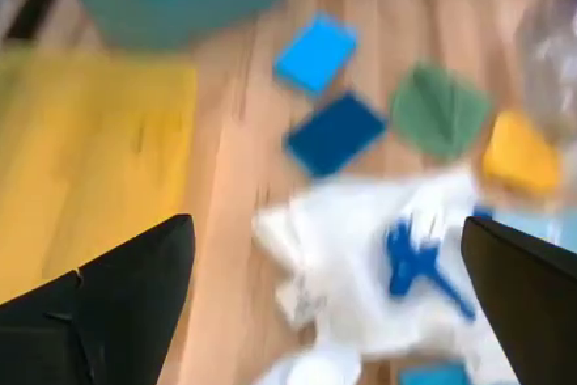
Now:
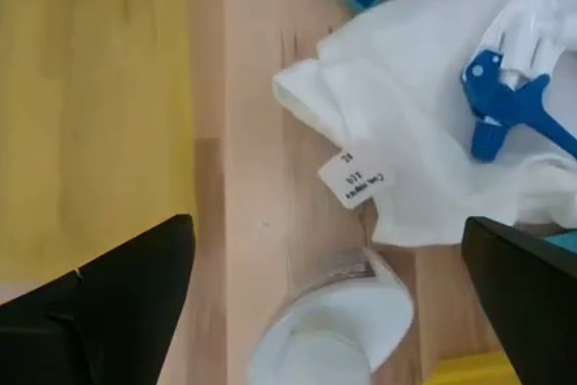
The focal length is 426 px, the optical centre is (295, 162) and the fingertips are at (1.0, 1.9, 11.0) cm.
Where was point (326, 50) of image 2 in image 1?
[294, 202]
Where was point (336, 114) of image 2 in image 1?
[298, 249]
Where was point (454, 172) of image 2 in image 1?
[377, 302]
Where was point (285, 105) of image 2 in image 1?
[260, 237]
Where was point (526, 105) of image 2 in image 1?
[425, 265]
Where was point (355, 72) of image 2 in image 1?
[314, 221]
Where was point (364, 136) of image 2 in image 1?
[316, 268]
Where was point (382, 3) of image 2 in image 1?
[331, 179]
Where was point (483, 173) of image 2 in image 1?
[396, 306]
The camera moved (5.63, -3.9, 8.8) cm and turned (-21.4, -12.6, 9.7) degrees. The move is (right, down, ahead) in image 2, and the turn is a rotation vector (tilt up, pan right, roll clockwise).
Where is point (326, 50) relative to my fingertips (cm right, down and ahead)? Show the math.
Match in image 1: (294, 202)
Lens distortion: small
Without the rotation = (294, 202) rotated by (21.4, 12.6, -9.7) degrees = (385, 30)
Shift in x = 385 - 326 = 59 px
Pixels from centre = 385 - 295 = 90 px
Depth = (focal length × move right - pixels from centre × move ahead) / shift = (426 × 5.63 - 90 × 8.8) / 59 = (2398.38 - 792) / 59 = 1606.38 / 59 = 27.2 cm
Right of the camera = (x - centre x) × depth / focal length = (326 - 295) × 27.2 / 426 = 2.0 cm
Down from the camera = (y - centre y) × depth / focal length = (50 - 162) × 27.2 / 426 = -7.2 cm
From the fingertips = (right, down, depth) - fingertips = (2.0, -7.2, 27.2) - (1.0, 1.9, 11.0) = (1.0, -9.1, 16.2) cm
Is that point where the fingertips would close? no
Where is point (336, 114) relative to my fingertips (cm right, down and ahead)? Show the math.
Match in image 1: (298, 249)
Lens distortion: small
Without the rotation = (298, 249) rotated by (21.4, 12.6, -9.7) degrees = (395, 78)
Shift in x = 395 - 336 = 59 px
Pixels from centre = 395 - 295 = 100 px
Depth = (focal length × move right - pixels from centre × move ahead) / shift = (426 × 5.63 - 100 × 8.8) / 59 = (2398.38 - 880) / 59 = 1518.38 / 59 = 25.7 cm
Right of the camera = (x - centre x) × depth / focal length = (336 - 295) × 25.7 / 426 = 2.5 cm
Down from the camera = (y - centre y) × depth / focal length = (114 - 162) × 25.7 / 426 = -2.9 cm
From the fingertips = (right, down, depth) - fingertips = (2.5, -2.9, 25.7) - (1.0, 1.9, 11.0) = (1.5, -4.8, 14.7) cm
Is that point where the fingertips would close? no
